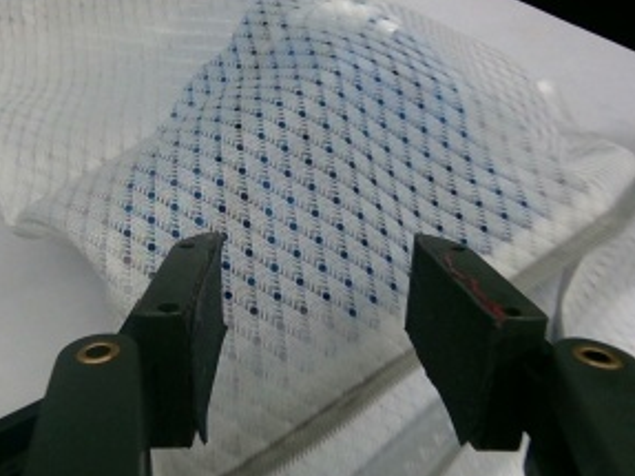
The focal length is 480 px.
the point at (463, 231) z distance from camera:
0.192m.
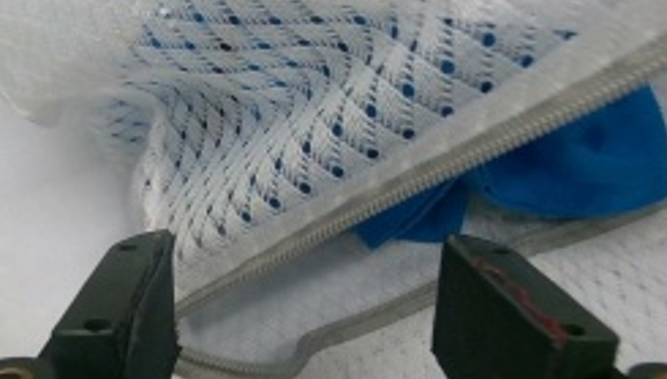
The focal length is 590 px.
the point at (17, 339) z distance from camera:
0.165m.
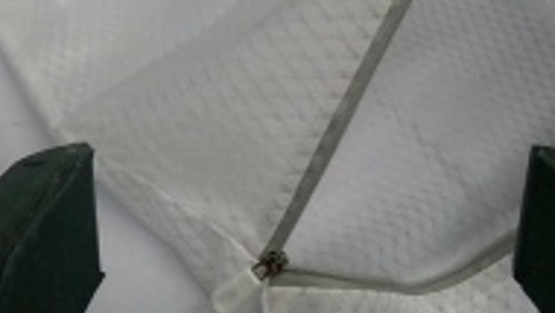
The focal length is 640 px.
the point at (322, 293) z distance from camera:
0.213m.
